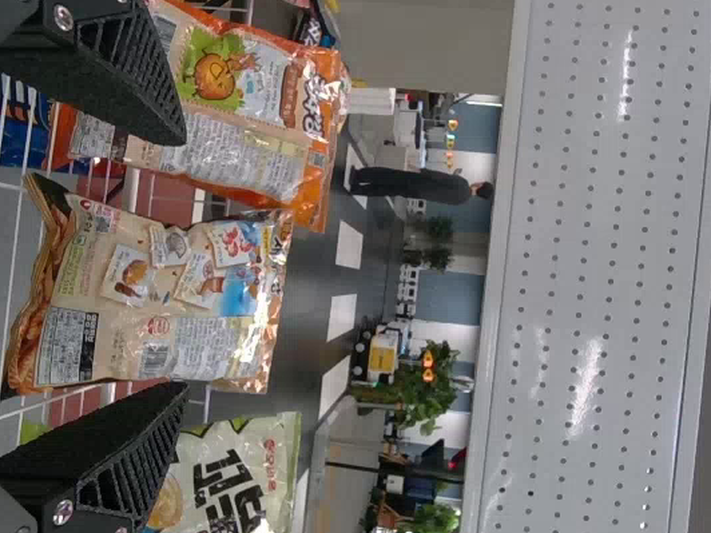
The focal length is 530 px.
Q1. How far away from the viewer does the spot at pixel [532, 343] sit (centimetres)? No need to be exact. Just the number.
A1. 45

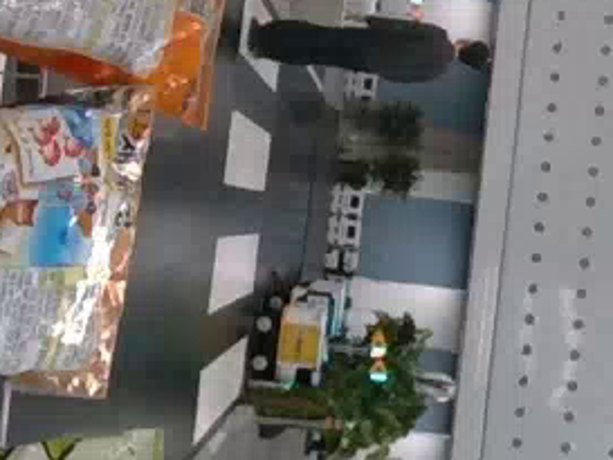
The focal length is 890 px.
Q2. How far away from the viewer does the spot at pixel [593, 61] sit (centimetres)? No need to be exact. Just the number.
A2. 46

